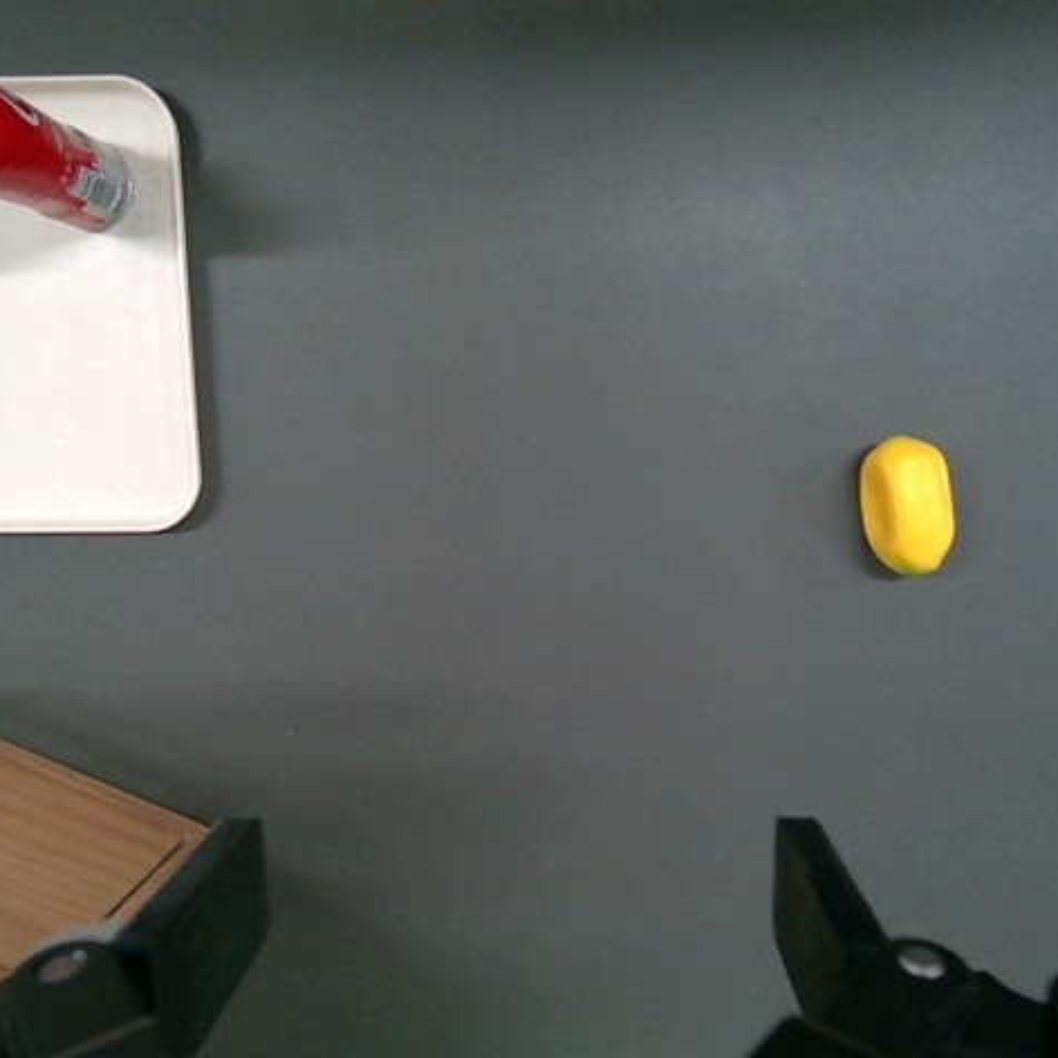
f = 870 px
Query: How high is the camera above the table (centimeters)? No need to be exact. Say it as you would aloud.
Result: fifty-three centimetres
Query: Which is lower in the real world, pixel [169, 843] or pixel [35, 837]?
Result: pixel [169, 843]
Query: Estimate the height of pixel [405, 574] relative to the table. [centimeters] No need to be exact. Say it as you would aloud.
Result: zero centimetres
